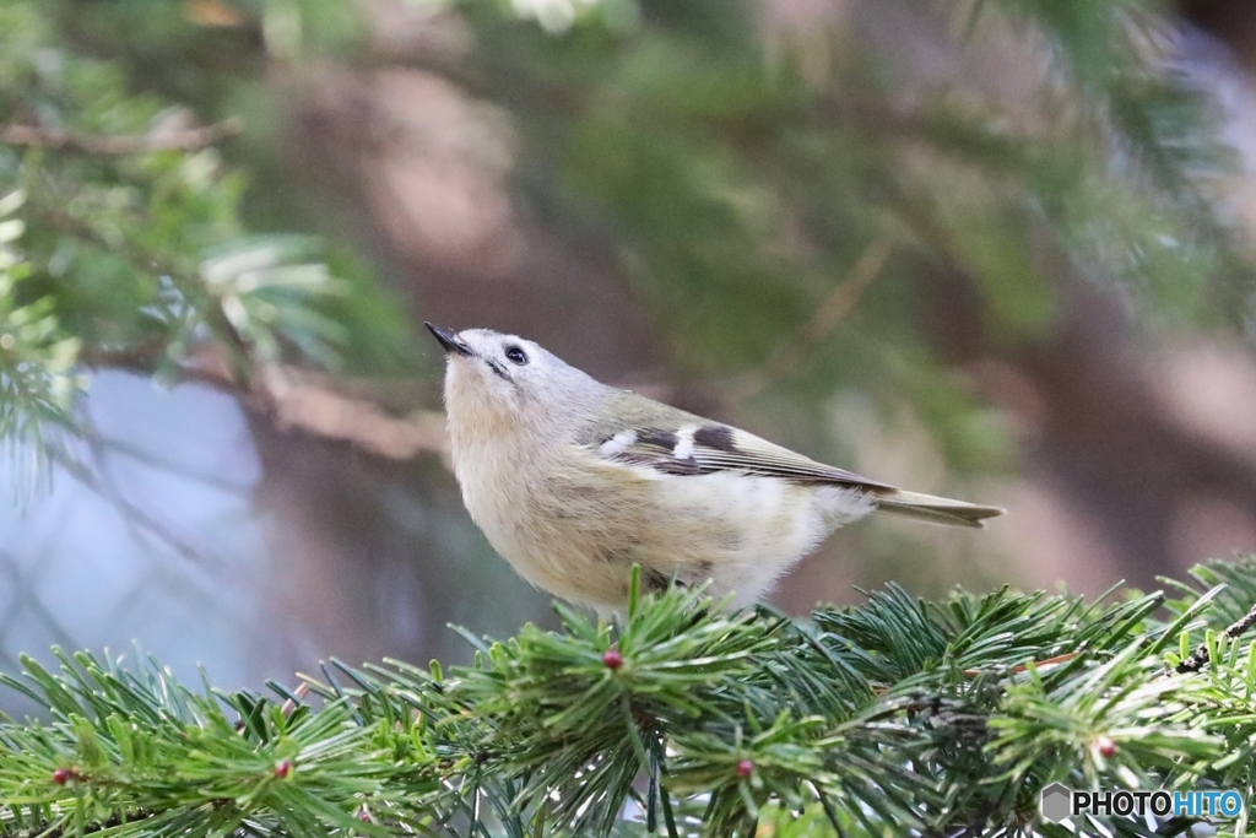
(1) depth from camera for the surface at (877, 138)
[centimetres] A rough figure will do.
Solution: It's about 31 cm away.
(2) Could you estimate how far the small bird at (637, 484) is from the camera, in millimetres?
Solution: Estimated at 221 mm.
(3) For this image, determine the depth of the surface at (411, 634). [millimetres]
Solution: Approximately 324 mm.
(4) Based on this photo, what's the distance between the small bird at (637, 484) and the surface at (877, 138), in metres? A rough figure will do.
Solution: They're about 0.13 m apart.
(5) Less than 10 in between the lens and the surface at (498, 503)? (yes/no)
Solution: yes
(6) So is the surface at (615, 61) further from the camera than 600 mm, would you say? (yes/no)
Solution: no
